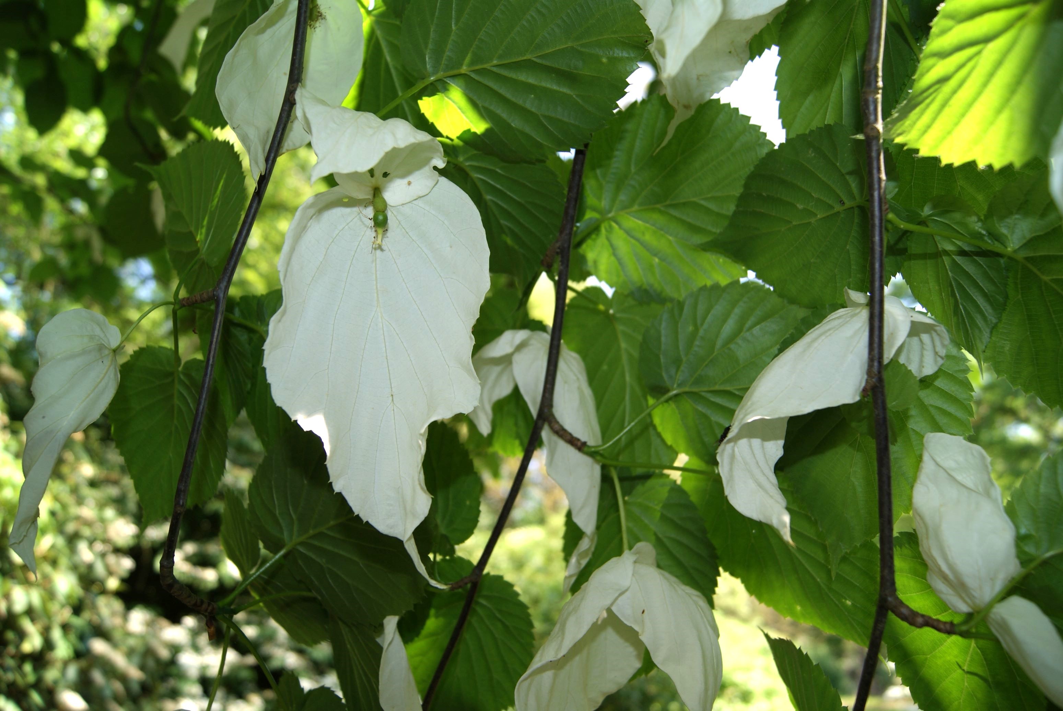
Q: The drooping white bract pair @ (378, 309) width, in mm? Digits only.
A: 70
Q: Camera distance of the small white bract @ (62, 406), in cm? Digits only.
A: 36.2
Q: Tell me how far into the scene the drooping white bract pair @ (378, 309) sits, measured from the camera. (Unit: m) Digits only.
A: 0.334
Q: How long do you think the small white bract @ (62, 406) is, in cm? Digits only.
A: 9.9
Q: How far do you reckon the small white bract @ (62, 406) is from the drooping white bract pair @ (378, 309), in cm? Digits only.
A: 13.6
